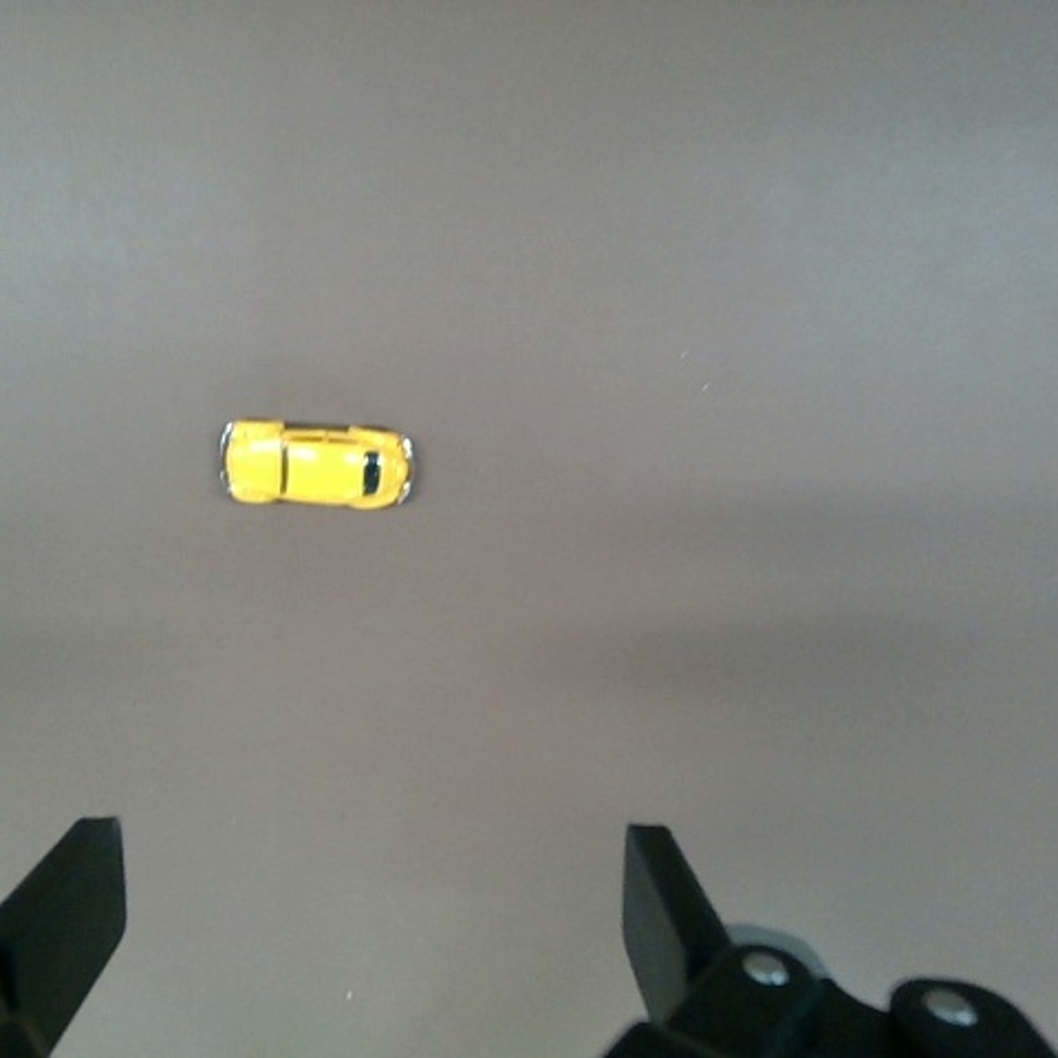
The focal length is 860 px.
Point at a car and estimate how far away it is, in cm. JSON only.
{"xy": [311, 463], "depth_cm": 47.6}
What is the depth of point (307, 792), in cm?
55.8
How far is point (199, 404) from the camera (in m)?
0.502
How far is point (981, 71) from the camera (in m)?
0.462
